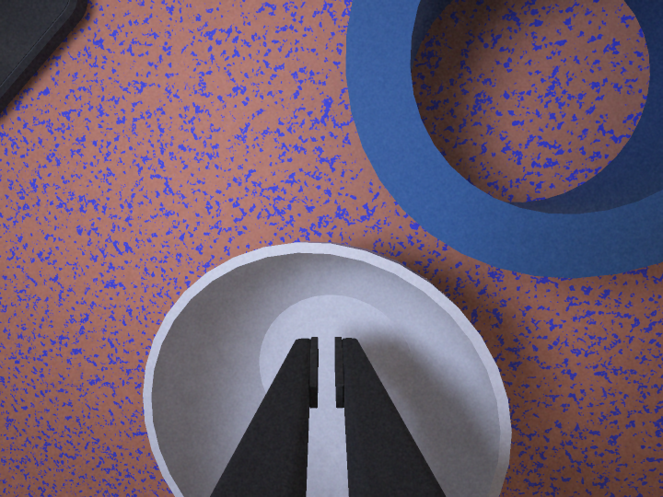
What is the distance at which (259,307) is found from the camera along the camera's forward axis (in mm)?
161

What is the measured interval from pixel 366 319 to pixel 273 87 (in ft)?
0.306

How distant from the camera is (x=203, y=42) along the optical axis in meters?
0.158

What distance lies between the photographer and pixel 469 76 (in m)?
0.145

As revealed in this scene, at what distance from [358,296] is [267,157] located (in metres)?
0.063

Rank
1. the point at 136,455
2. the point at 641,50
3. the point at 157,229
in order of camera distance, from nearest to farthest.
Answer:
the point at 641,50 < the point at 157,229 < the point at 136,455

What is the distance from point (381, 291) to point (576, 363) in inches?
3.01

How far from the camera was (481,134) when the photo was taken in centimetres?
14.7

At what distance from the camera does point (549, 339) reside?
15.5 centimetres

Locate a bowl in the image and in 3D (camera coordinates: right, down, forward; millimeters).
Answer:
(325, 300), at (-2, 20, 162)

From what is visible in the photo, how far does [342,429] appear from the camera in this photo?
0.559 feet

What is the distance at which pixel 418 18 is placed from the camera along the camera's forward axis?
0.111 m

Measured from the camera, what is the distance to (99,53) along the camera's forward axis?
16.6 centimetres

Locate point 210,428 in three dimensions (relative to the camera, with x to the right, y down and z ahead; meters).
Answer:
(-0.046, 0.068, 0.160)

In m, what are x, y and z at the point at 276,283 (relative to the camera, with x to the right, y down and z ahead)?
(-0.020, 0.013, 0.155)

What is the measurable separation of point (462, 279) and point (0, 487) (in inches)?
9.70

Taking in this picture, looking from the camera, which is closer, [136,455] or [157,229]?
[157,229]

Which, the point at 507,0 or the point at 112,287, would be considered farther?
the point at 112,287
